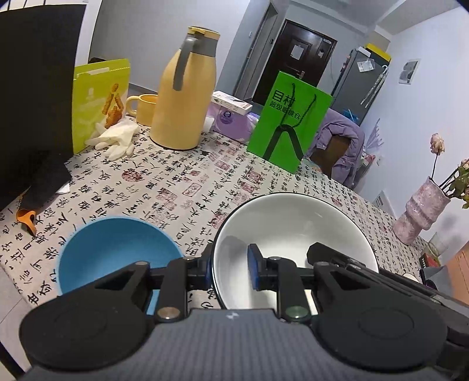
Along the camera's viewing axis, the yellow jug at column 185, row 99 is 0.47 m out.
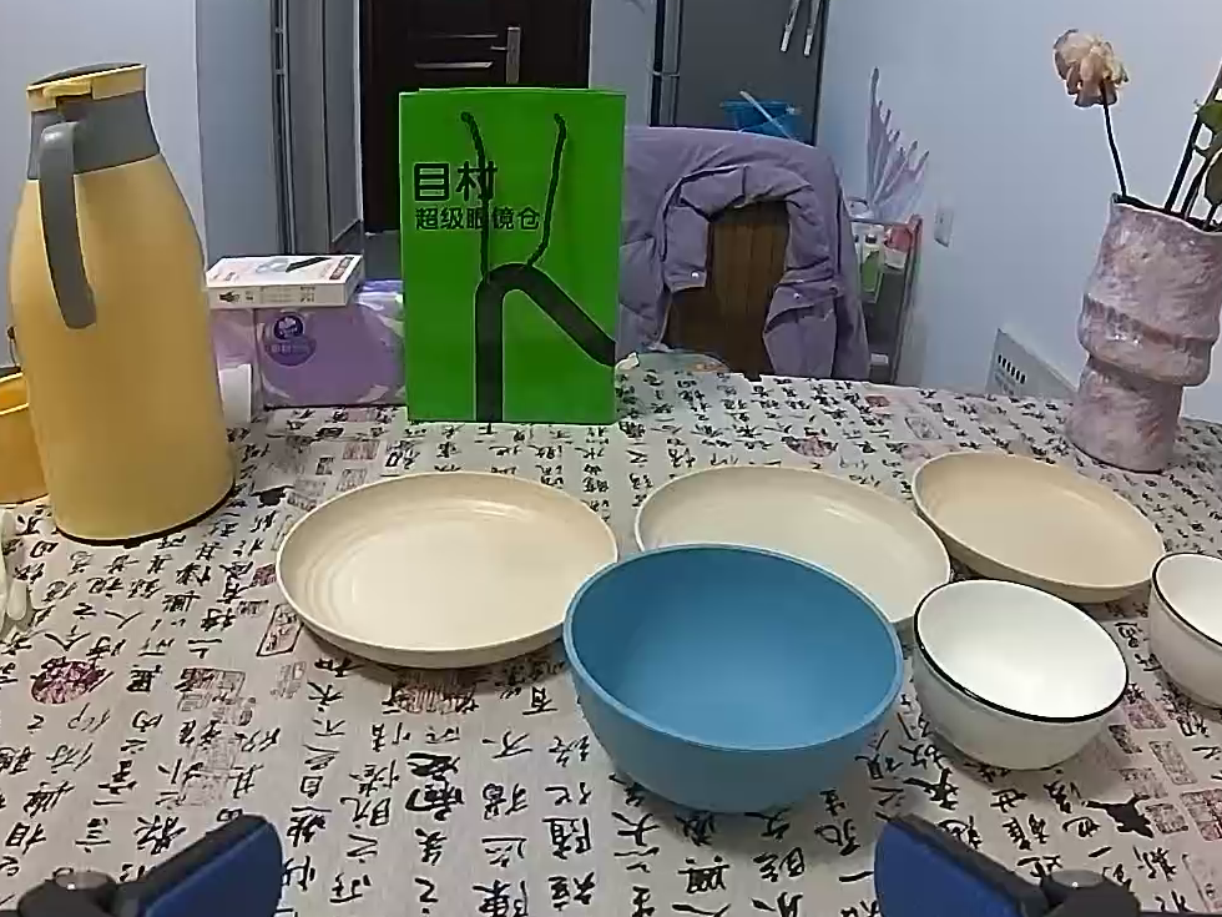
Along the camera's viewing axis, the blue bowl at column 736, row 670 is 0.47 m out.
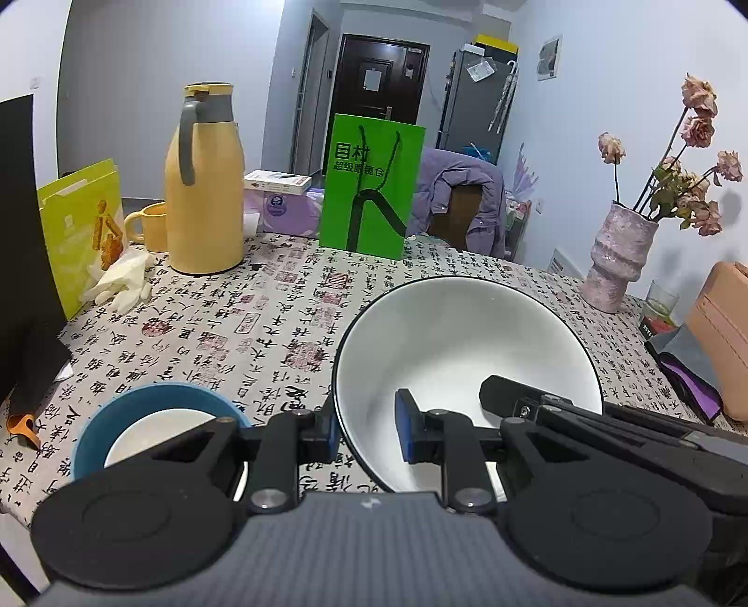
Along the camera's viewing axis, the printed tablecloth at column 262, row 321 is 0.47 m out.
